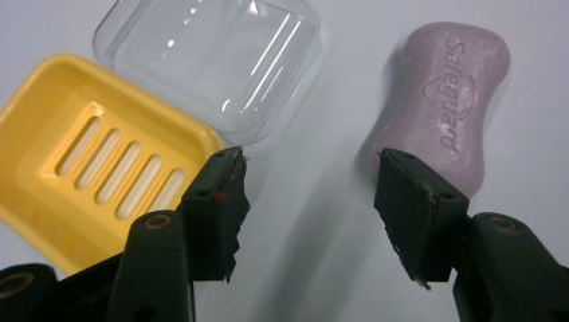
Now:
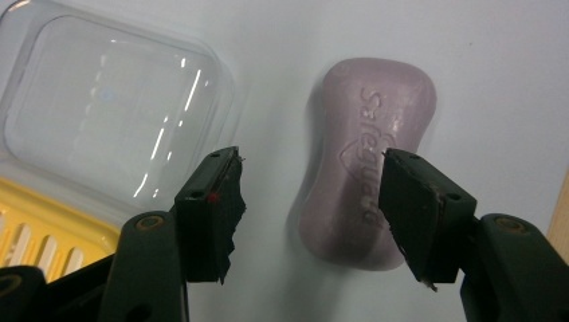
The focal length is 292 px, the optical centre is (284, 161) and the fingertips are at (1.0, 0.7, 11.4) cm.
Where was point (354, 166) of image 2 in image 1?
[435, 98]
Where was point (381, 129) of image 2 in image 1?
[463, 71]
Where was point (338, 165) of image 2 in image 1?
[420, 97]
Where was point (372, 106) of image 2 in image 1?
[456, 52]
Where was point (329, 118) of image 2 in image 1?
[413, 62]
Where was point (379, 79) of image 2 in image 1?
[464, 32]
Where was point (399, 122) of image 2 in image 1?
[479, 67]
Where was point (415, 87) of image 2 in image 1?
[495, 42]
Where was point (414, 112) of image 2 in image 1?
[493, 61]
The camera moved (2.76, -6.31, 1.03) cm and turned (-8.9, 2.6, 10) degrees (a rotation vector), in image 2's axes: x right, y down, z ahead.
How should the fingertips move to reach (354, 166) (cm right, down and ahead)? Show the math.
Match in image 1: (435, 98)
Lens distortion: small
Corrected for the turn = (435, 98) rotated by (8.9, -2.6, -10) degrees = (409, 25)
Shift in y = 25 - 166 = -141 px
Pixels from centre = 25 - 161 = -136 px
Depth = (focal length * move down - pixels from centre * move ahead) / shift = (292 * (-6.31) - (-136) * 1.03) / (-141) = (-1842.52 - (-140.08)) / (-141) = -1702.44 / (-141) = 12.1 cm
Right of the camera = (x - centre x) * depth / focal length = (354 - 284) * 12.1 / 292 = 2.9 cm
Down from the camera = (y - centre y) * depth / focal length = (166 - 161) * 12.1 / 292 = 0.2 cm
Offset = (right, down, depth) - fingertips = (2.9, 0.2, 12.1) - (1.0, 0.7, 11.4) = (1.9, -0.5, 0.7) cm
If I closed now, would that point be between the fingertips? maybe
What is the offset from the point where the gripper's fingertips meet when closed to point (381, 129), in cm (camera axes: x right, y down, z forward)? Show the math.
Match in image 1: (463, 71)
Lens distortion: small
Corrected for the turn = (463, 71) rotated by (8.9, -2.6, -10) degrees = (434, -9)
Shift in y = -9 - 129 = -138 px
Pixels from centre = -9 - 161 = -170 px
Depth = (focal length * move down - pixels from centre * move ahead) / shift = (292 * (-6.31) - (-170) * 1.03) / (-138) = (-1842.52 - (-175.1)) / (-138) = -1667.42 / (-138) = 12.1 cm
Right of the camera = (x - centre x) * depth / focal length = (381 - 284) * 12.1 / 292 = 4.0 cm
Down from the camera = (y - centre y) * depth / focal length = (129 - 161) * 12.1 / 292 = -1.3 cm
Offset = (right, down, depth) - fingertips = (4.0, -1.3, 12.1) - (1.0, 0.7, 11.4) = (3.0, -2.0, 0.7) cm
If I closed now, would that point be between the fingertips? maybe
